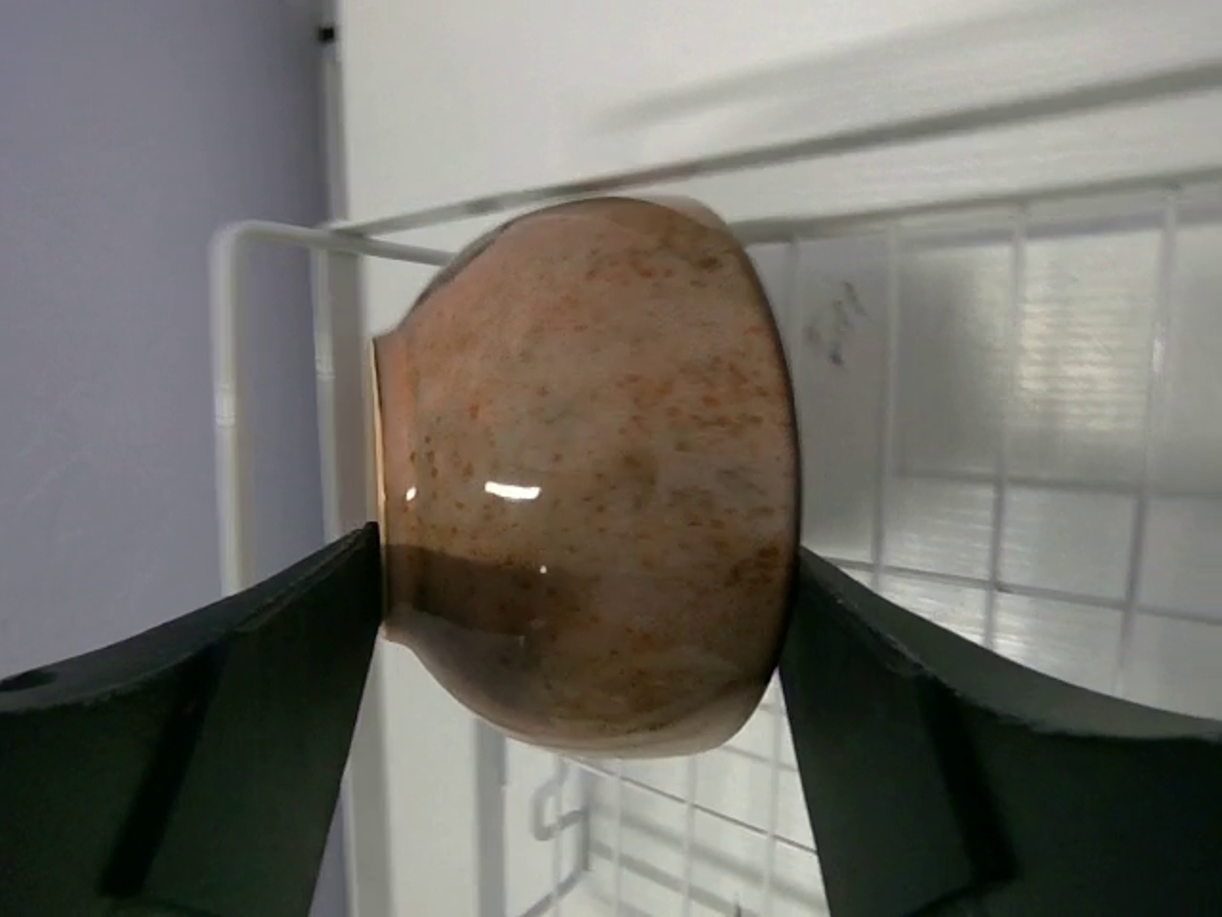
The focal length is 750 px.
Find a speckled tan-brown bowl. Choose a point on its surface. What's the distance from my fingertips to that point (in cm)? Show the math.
Where the fingertips would meet: at (578, 552), depth ≈ 14.9 cm
Speckled tan-brown bowl: at (587, 400), depth ≈ 12.2 cm
Ahead = object depth - fingertip depth = 12.2 - 14.9 = -2.7 cm
Right of the fingertips ≈ 0.2 cm
Down from the fingertips ≈ -2.8 cm
Total distance = √(ahead² + right² + down²) = √((-2.7)² + 0.2² + (-2.8)²) = 3.9 cm
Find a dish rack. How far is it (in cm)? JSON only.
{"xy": [1003, 354], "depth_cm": 20.6}
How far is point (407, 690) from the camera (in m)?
0.384
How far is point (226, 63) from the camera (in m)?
0.365
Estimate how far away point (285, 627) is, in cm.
10.3
